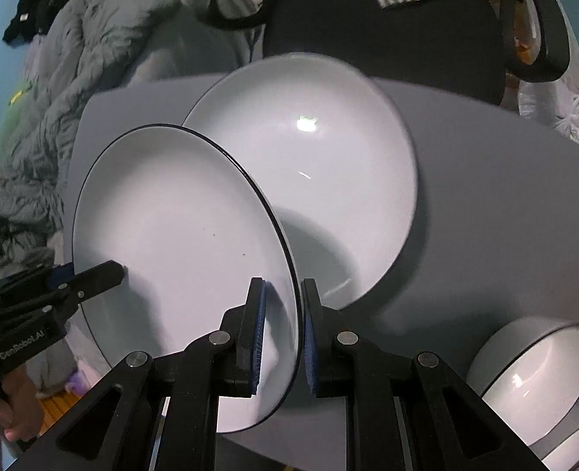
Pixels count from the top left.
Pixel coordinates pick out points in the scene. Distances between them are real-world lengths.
Query: I'd like to know the distance between pixel (x=181, y=88) and pixel (x=107, y=188).
Result: 14.4 cm
Query: depth of pixel (x=265, y=115)
Result: 17.4 cm
Query: Estimate the distance that separates pixel (x=196, y=5) and pixel (x=230, y=302).
Result: 44.8 cm
Query: Can you measure pixel (x=454, y=106) to pixel (x=116, y=122)?
Result: 35.1 cm
Query: Can you tell if pixel (x=181, y=88) is more than 11 cm away from the camera? (Y/N)
Result: Y
Query: Does pixel (x=107, y=188) fall at a range of less than 26 cm from the camera? (Y/N)
Result: Y
